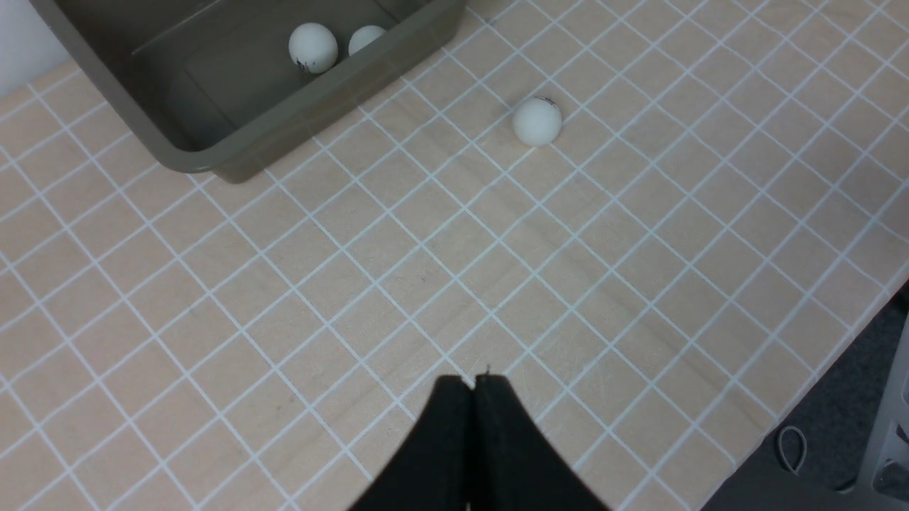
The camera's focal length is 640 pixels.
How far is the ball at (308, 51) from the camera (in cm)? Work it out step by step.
True size ≈ 3.8 cm
Opposite edges: (296, 64), (329, 31)
Apparent size = √((329 - 296)² + (64 - 31)²) = 47 px
Distance from the camera = focal length × true size / apparent size = 640 × 3.8 / 47 = 51.7 cm
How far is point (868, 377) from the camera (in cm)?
129.4
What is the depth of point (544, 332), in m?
0.481
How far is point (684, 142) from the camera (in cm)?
54.6
